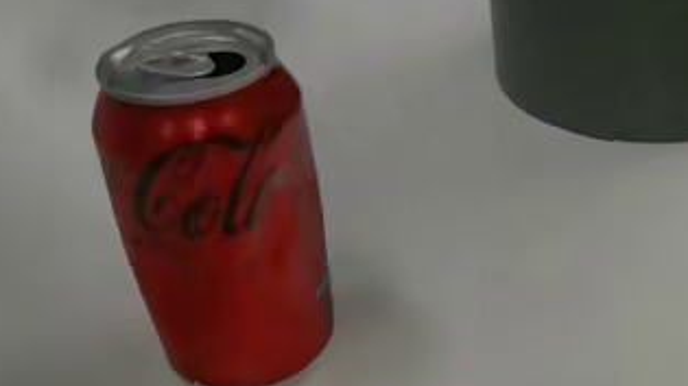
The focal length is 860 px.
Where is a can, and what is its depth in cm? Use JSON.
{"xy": [208, 162], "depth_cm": 25.7}
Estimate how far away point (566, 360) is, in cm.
33.2
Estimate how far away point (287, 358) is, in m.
0.32
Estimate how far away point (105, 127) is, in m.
0.26
